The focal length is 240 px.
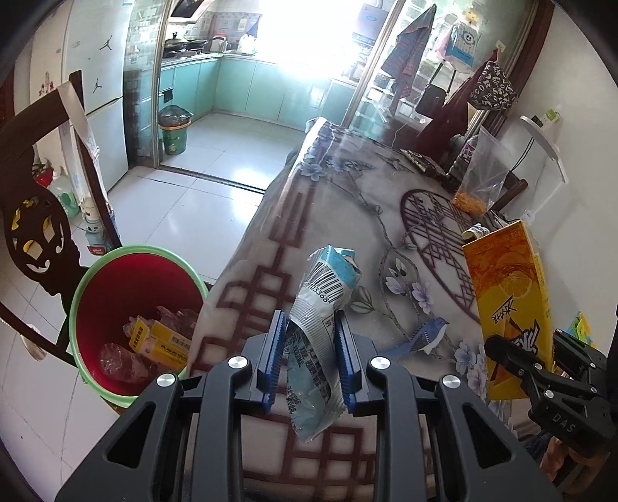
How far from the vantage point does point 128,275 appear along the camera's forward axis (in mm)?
318

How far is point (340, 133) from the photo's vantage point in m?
0.649

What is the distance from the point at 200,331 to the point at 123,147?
67.54 inches

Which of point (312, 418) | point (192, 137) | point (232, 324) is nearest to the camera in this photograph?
point (312, 418)

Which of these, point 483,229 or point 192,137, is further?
point 192,137

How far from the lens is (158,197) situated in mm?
1258

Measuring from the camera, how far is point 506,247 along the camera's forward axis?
123mm

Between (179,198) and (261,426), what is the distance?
1.473 m

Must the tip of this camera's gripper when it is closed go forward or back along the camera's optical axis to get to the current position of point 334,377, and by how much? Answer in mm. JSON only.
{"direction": "back", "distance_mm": 34}

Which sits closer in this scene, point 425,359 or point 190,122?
point 425,359

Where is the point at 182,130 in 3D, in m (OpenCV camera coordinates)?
(-0.990, -1.010, 1.462)

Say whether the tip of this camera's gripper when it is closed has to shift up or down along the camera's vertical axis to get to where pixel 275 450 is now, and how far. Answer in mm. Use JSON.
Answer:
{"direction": "down", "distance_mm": 127}

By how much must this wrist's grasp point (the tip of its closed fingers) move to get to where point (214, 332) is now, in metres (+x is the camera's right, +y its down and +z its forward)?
(-0.093, 0.037, 0.082)

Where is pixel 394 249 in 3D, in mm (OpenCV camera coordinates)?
(140, -18, 372)

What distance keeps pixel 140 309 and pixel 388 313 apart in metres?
0.435

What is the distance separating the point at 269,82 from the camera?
2.010 meters

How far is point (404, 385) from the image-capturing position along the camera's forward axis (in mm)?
64

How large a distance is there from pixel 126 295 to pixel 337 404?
16.41 inches

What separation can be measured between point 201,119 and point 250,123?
22.22 inches

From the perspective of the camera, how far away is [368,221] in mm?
394

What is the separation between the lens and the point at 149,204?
120.2cm

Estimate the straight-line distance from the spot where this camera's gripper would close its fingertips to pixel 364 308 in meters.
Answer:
0.166

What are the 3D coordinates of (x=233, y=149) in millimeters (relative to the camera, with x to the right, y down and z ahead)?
(-654, -958, 1823)

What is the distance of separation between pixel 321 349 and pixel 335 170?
1.464 ft

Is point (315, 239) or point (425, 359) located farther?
point (315, 239)

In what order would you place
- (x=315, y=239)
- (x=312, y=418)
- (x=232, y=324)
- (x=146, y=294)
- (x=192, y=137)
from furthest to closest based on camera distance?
(x=192, y=137) > (x=146, y=294) > (x=315, y=239) > (x=232, y=324) > (x=312, y=418)

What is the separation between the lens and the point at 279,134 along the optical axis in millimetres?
2231
